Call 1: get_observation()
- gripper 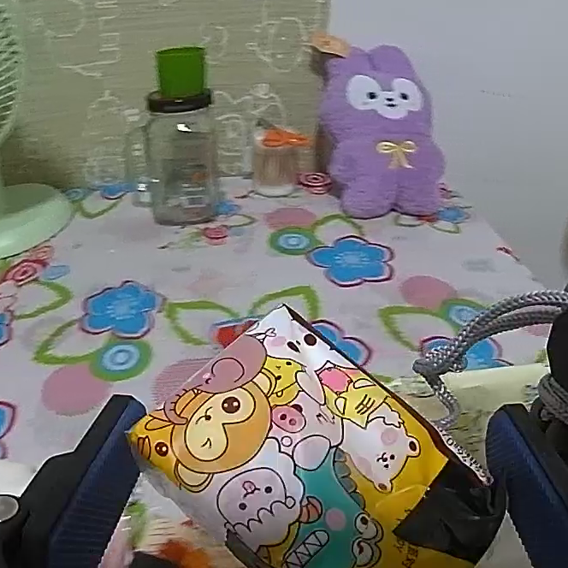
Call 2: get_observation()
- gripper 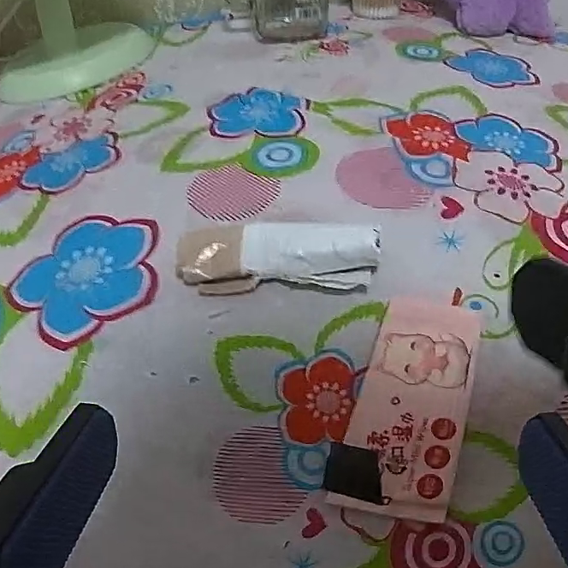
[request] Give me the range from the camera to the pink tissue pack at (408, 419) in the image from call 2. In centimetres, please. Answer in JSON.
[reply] {"estimate_cm": 17.5}
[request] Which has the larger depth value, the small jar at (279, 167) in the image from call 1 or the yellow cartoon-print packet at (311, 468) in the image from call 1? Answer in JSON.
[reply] {"estimate": "small jar"}
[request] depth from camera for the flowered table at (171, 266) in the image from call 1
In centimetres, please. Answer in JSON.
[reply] {"estimate_cm": 49.0}
